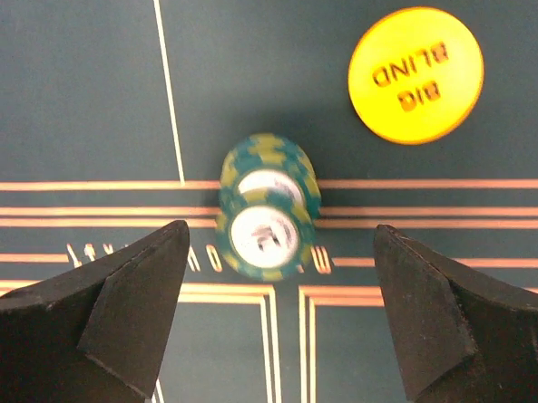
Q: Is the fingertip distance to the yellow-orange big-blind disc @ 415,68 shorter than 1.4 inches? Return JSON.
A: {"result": false}
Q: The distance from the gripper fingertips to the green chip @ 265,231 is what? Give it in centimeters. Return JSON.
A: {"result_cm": 1}
